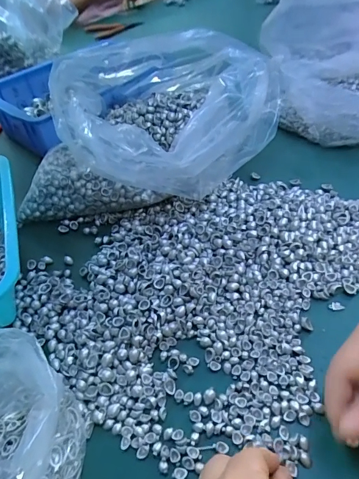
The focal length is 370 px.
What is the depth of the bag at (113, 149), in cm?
50.7
